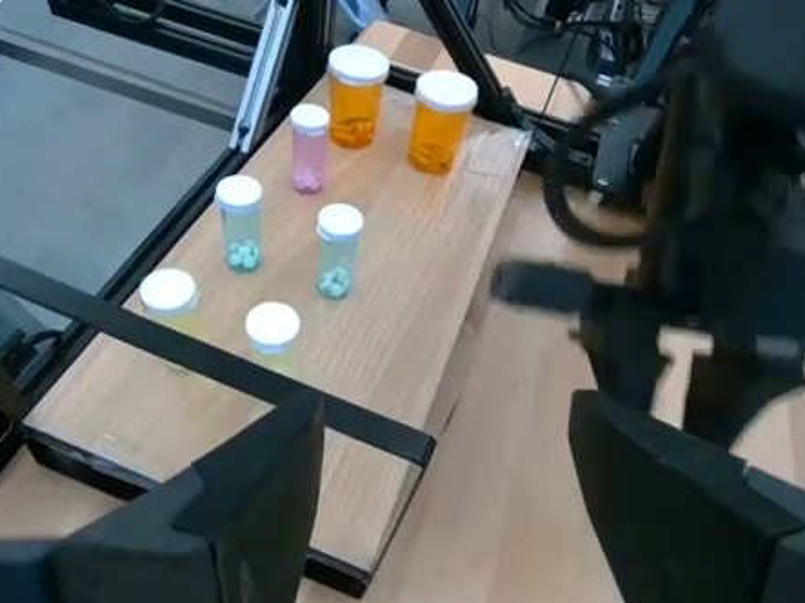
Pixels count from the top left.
Vector, fingertips to the small pink medicine bottle, camera axes x right, y up, z backward, cm.
Answer:
(-6.8, 15.8, -28.7)
